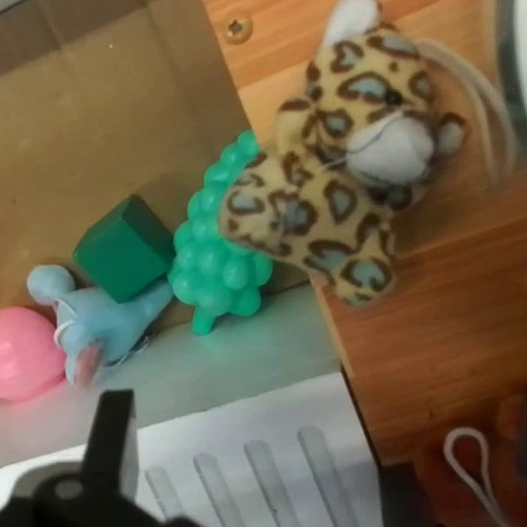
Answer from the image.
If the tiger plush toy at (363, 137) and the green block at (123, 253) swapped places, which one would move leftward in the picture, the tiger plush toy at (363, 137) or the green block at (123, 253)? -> The tiger plush toy.
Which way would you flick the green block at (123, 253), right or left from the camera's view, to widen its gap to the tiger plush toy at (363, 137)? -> Left.
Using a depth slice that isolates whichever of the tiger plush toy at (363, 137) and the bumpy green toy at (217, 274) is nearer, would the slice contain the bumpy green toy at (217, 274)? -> No.
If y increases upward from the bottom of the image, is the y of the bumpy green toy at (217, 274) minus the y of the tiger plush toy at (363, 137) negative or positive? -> Negative.
